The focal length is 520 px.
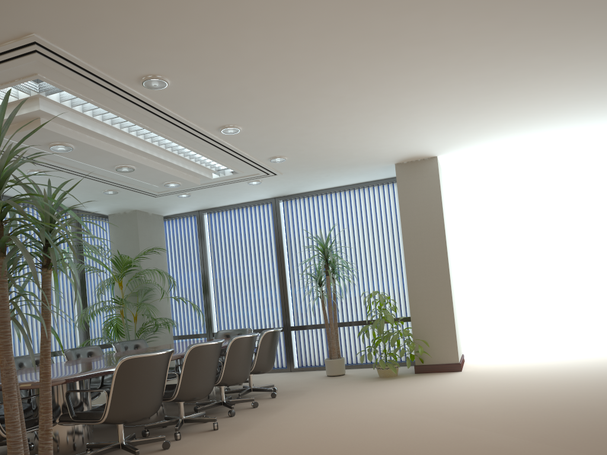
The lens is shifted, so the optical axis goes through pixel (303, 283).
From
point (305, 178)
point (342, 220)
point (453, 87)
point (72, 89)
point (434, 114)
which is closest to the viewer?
point (72, 89)

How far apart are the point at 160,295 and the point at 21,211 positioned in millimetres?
7843

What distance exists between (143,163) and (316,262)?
12.6ft

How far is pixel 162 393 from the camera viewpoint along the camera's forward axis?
439 centimetres

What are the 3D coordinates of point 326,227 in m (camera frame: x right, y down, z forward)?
(0.39, -0.95, 8.94)

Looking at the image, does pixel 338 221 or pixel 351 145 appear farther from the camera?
pixel 338 221

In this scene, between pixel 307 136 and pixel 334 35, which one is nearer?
pixel 334 35

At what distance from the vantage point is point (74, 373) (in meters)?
4.10

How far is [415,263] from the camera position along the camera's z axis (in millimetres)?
7476

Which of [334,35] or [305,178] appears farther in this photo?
[305,178]

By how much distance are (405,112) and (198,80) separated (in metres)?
2.28

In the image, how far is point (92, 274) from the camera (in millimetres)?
9020

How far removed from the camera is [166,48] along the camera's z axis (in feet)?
12.3

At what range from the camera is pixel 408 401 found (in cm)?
554

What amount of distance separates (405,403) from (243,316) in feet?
15.0

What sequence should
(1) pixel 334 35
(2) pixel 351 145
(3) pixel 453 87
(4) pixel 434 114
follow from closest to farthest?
(1) pixel 334 35 < (3) pixel 453 87 < (4) pixel 434 114 < (2) pixel 351 145

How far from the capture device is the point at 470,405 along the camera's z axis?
16.6ft

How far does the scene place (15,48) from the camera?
3548 millimetres

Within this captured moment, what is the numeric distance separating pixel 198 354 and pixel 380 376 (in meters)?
3.34

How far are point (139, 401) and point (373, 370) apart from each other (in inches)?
187

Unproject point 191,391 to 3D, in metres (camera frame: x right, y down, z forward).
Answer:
(-1.04, 1.01, 4.85)

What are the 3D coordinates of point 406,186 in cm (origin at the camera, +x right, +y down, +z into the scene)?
(149, -139, 753)

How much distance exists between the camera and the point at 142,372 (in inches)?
161
